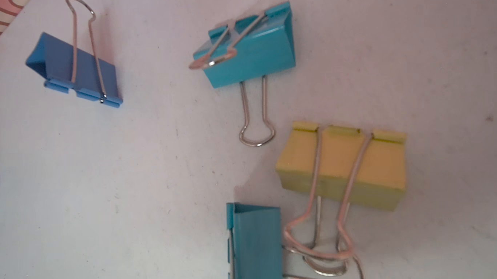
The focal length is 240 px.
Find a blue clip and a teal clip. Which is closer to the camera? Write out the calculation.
Blue clip: pixel (74, 69), depth ≈ 16.1 cm
Teal clip: pixel (258, 262), depth ≈ 11.8 cm
Comparison: 11.8 < 16.1
Closer to the camera: teal clip
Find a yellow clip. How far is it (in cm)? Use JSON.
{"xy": [343, 167], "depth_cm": 10.6}
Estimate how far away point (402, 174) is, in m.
0.096
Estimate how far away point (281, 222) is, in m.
0.132
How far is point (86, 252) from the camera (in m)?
0.193
